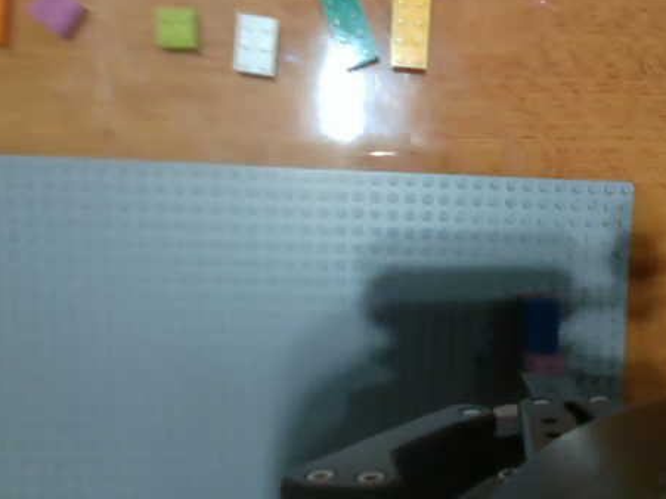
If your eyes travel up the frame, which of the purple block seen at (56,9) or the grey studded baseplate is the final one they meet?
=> The purple block.
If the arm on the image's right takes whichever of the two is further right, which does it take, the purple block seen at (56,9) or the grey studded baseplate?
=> The grey studded baseplate.
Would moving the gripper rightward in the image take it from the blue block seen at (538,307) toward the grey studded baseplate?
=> No.
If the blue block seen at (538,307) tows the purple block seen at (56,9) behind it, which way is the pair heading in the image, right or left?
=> Right.
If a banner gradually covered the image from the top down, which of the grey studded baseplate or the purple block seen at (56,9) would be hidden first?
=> The purple block.
